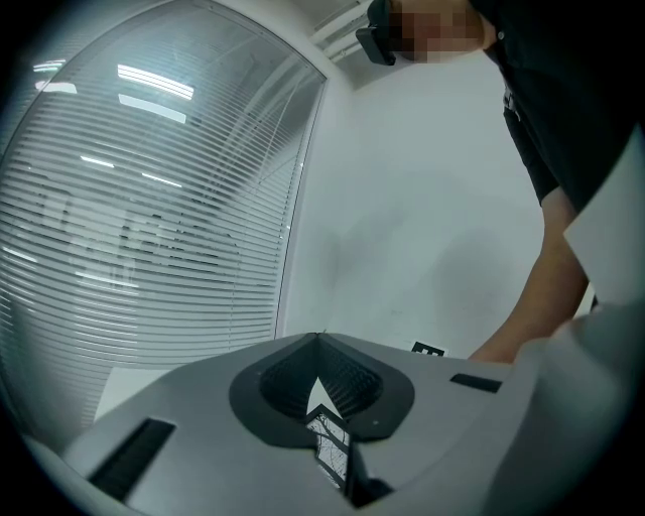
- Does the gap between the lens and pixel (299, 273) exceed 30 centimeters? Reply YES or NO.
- YES.
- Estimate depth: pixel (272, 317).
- Roughly 52.5 centimeters.
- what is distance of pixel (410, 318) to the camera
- That's 50.4 centimeters.
